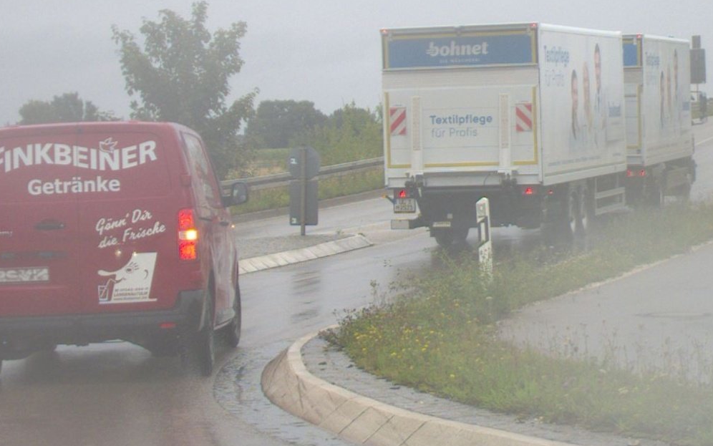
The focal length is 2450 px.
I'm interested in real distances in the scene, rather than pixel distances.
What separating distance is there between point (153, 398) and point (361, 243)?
2225cm

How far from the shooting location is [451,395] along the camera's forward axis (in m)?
14.1

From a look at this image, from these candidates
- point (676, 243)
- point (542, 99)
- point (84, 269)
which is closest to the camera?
point (84, 269)

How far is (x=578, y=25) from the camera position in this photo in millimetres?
38841

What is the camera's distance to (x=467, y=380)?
14.3 metres

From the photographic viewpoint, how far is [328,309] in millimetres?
17497

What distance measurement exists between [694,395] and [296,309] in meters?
6.29

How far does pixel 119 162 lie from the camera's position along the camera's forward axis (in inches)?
690

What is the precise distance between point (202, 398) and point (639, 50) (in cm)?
2750

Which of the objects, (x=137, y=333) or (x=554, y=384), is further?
(x=137, y=333)

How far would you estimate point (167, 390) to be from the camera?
17.5 meters

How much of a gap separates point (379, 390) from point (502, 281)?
22.0 feet

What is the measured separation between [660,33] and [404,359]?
3092 cm

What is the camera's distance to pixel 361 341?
61.2ft

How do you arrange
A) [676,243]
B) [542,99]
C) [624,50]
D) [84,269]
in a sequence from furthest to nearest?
[624,50] > [542,99] > [676,243] > [84,269]

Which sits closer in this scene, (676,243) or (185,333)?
(185,333)

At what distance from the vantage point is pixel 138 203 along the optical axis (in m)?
17.5

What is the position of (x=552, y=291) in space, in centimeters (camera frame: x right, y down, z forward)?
(174, 60, 2176)

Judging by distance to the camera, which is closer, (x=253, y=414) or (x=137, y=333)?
(x=253, y=414)

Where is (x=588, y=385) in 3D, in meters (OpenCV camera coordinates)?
(1.29, 0.90, 13.73)

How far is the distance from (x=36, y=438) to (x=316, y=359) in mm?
2072

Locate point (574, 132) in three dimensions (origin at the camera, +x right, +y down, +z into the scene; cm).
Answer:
(344, -143, 3871)

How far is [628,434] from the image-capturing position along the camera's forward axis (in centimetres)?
1165
